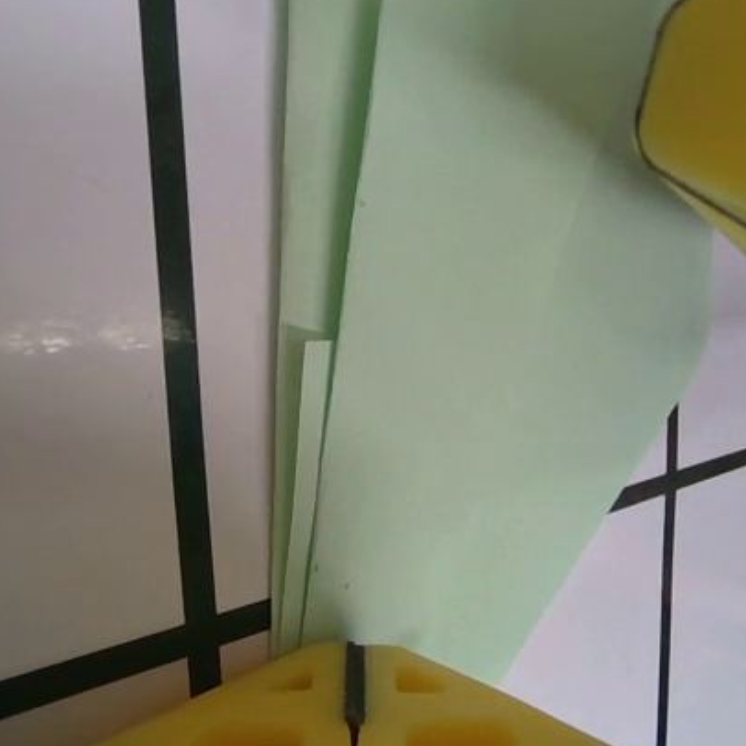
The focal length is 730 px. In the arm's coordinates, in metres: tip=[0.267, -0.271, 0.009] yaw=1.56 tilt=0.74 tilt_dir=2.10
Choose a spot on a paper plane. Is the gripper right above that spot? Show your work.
Paper plane: at (495, 340)
Going straight down, the gripper lands at: (340, 673)
Gap right in the picture ~ 0.027 m
Gap up in the picture ~ 0.043 m
Picture right, in the arm's axes = (cos(yaw), sin(yaw)) = (cos(1.56), sin(1.56)) = (0.011, 1.000)
Picture up, in the arm's axes = (-sin(yaw), cos(yaw)) = (-1.000, 0.011)
Move = gap right * picture right + gap up * picture up = 0.027 * (0.011, 1.000) + 0.043 * (-1.000, 0.011) = (-0.043, 0.027) m
Target = tip + move = (0.267, -0.271) + (-0.043, 0.027) = (0.224, -0.244) m
Length of the move = sqrt((-0.043)**2 + 0.027**2) = 0.051 m
Lined up (within 0.02 m)? 0.051 >= 0.02, so no
